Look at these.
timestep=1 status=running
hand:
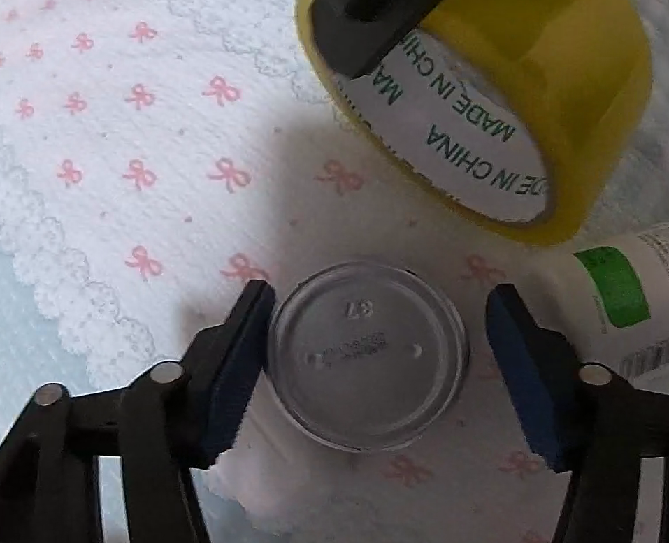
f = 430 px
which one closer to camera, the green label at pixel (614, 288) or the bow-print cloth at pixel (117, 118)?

The green label.

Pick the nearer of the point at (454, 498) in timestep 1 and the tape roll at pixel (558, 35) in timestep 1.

The tape roll at pixel (558, 35) in timestep 1.

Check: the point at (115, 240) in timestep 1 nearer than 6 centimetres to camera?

No.

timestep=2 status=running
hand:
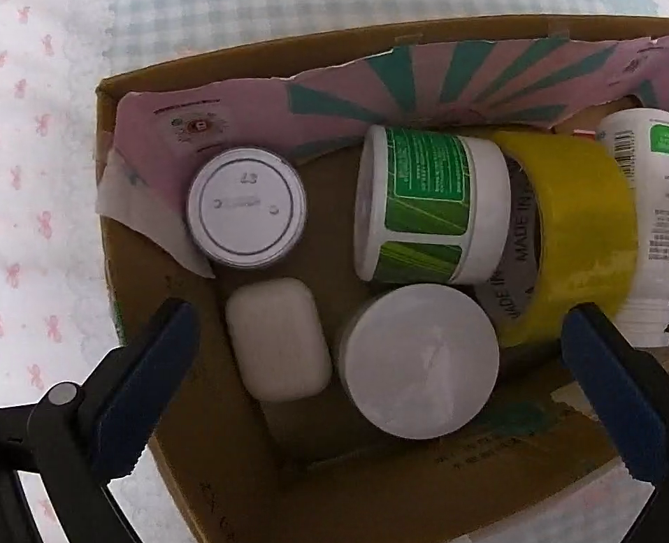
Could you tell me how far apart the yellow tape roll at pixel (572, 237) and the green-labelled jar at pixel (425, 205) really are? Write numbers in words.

Six centimetres.

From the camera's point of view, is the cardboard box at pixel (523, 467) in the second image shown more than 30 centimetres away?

No.

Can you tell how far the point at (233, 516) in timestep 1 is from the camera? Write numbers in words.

Fourteen centimetres.

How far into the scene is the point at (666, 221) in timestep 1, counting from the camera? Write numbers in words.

Twelve centimetres.

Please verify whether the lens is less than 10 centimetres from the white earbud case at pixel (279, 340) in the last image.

No.

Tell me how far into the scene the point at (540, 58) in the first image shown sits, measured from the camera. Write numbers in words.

Six centimetres.

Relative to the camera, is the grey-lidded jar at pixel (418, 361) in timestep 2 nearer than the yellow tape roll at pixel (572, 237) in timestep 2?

No.

